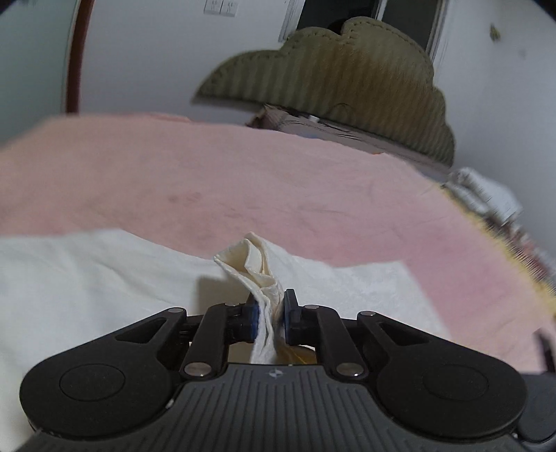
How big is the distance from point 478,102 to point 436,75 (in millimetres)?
612

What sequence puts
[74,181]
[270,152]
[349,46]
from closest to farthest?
[74,181]
[270,152]
[349,46]

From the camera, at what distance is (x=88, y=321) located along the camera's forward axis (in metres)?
0.148

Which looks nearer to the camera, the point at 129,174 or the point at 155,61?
the point at 129,174

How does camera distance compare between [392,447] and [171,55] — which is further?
[171,55]

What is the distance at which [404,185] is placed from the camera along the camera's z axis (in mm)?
698

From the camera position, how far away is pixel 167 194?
1.118ft

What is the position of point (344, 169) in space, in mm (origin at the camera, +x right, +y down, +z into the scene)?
(174, -169, 639)

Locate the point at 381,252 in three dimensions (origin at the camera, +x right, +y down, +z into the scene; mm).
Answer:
(162, 24, 379)

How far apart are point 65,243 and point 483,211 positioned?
1230 mm

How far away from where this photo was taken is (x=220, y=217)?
0.336 meters

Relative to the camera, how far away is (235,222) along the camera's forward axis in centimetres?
33.6

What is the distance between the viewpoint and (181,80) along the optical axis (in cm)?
121.6

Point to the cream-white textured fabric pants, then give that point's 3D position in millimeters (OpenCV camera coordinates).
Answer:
[87,278], at (-156, 35, 174)

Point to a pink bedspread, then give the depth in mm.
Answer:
[243,181], 435 mm

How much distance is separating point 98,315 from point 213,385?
15.6cm

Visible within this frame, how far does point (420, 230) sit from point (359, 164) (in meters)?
0.312

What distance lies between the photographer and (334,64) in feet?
4.297

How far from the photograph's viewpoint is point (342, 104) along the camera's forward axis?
148.2 cm
